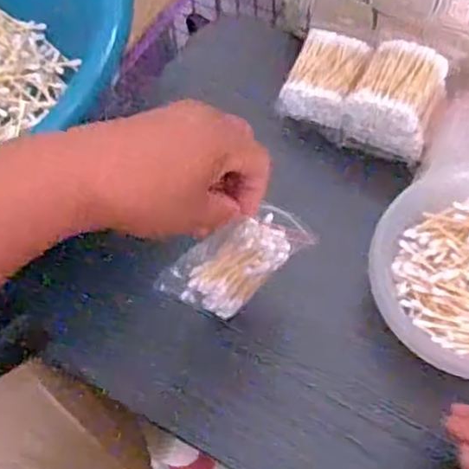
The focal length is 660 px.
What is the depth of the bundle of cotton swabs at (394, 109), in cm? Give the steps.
Endpoints: (414, 42), (373, 154)
True span ≈ 10.1 cm
Span in the image = √((414 - 373)² + (154 - 42)²) = 119 px
Depth = focal length × true span / span in the image = 660 × 10.1 / 119 = 56.0 cm
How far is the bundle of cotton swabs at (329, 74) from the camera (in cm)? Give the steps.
Endpoints: (342, 34), (304, 122)
True span ≈ 8.3 cm
Span in the image = √((342 - 304)² + (122 - 34)²) = 96 px
Depth = focal length × true span / span in the image = 660 × 8.3 / 96 = 57.1 cm
